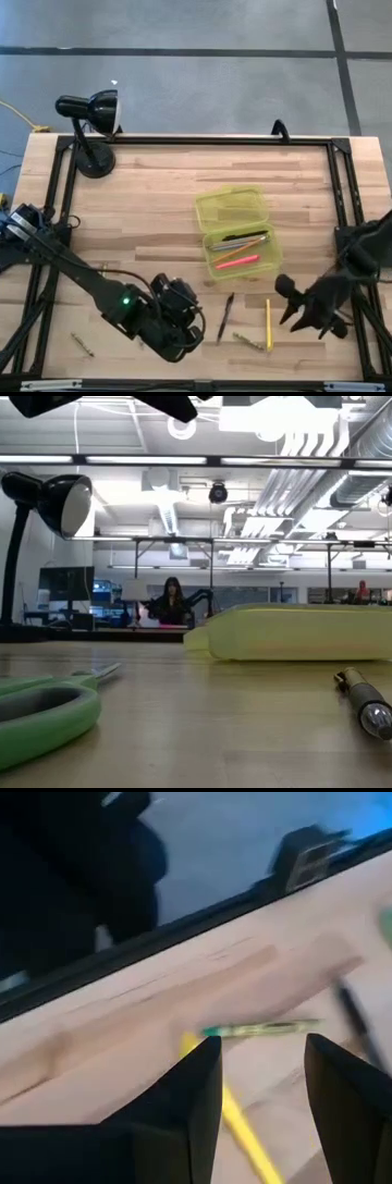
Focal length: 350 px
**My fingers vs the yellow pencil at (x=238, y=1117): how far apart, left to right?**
left 4 mm

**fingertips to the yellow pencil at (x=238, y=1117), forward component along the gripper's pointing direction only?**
82 mm

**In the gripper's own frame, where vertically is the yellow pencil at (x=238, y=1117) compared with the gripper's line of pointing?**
down 98 mm

